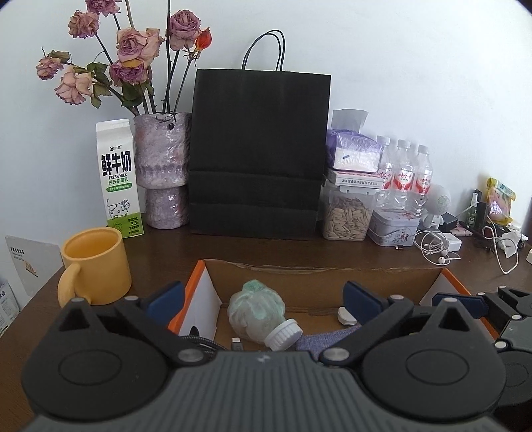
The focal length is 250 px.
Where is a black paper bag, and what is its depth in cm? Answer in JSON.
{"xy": [259, 153], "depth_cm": 44.6}
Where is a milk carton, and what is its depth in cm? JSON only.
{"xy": [120, 179], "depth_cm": 40.5}
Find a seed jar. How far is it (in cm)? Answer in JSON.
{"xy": [347, 216], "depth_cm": 48.2}
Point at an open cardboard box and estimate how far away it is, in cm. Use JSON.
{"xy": [299, 276], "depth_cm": 28.3}
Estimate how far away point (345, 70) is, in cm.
47.1
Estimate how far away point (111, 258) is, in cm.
26.9
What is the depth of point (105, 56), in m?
0.428
